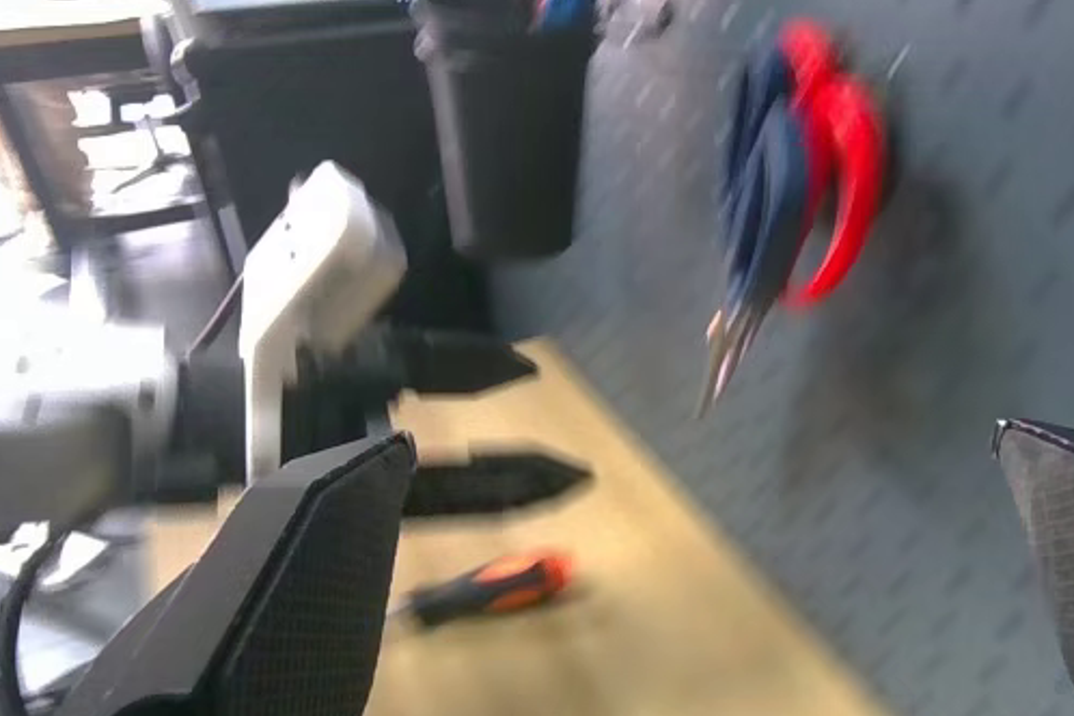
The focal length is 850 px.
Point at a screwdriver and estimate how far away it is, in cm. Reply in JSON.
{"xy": [522, 579], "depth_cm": 43.6}
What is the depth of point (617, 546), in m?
0.478
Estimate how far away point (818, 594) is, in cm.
39.8
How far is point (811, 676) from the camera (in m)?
0.400
